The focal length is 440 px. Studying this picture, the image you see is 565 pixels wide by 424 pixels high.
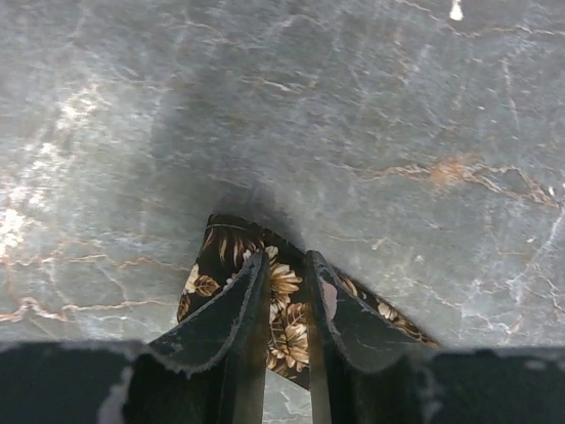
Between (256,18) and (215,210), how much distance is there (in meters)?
0.061

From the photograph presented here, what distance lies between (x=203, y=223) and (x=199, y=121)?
33 millimetres

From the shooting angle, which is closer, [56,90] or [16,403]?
[16,403]

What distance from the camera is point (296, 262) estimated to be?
6.17 inches

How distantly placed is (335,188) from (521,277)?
9.8 cm

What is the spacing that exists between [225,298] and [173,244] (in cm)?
5.1

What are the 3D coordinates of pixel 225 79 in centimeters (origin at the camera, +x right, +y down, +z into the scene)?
(-1.7, -4.1, 13.6)

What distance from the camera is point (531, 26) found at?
156mm

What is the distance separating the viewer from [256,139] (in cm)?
14.3

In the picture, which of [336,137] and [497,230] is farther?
[497,230]

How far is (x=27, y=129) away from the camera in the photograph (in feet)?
0.414

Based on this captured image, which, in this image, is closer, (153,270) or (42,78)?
(42,78)

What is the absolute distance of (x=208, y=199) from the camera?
145mm

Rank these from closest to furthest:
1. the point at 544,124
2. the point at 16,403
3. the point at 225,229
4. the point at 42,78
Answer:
the point at 16,403
the point at 42,78
the point at 225,229
the point at 544,124

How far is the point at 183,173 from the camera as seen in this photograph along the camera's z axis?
0.141m

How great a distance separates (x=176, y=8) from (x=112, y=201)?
60 mm

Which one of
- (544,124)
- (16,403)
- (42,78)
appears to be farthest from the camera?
(544,124)

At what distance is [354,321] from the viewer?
0.088 m

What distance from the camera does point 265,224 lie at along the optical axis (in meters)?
0.152

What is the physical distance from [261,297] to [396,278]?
3.03 inches

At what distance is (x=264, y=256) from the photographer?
140mm

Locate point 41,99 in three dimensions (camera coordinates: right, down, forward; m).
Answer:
(-0.068, -0.032, 0.125)

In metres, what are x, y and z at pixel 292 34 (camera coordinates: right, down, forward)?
(0.003, -0.055, 0.137)
